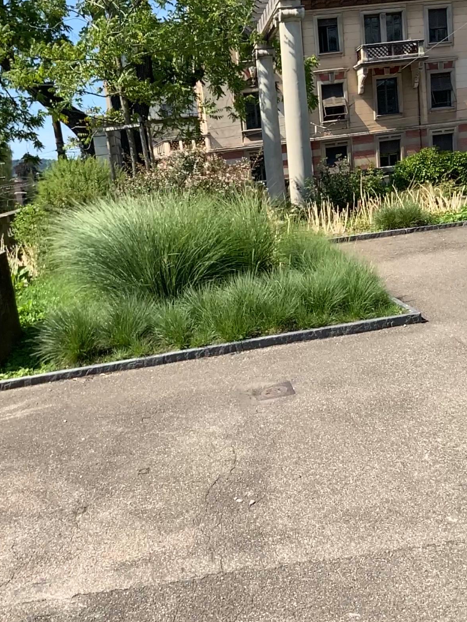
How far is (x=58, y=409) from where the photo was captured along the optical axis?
4.46 m

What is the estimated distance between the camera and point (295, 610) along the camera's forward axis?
2.16 m

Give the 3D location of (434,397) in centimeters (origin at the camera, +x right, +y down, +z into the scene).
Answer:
(118, 51, 373)

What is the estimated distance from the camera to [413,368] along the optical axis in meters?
4.27

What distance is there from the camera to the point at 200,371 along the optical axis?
16.3 ft

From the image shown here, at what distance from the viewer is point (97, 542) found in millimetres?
2763

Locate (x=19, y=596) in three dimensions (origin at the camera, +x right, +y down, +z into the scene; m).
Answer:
(-0.82, 1.10, 2.49)

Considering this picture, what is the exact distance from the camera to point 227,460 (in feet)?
11.0

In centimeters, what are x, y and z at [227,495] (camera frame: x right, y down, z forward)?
(-3, 86, 298)

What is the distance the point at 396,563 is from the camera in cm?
231

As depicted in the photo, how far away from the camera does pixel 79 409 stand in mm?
4413

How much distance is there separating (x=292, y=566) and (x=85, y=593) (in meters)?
0.79

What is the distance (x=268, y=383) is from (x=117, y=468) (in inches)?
53.9

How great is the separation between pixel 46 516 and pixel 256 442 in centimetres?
114

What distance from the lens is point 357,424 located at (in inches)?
139
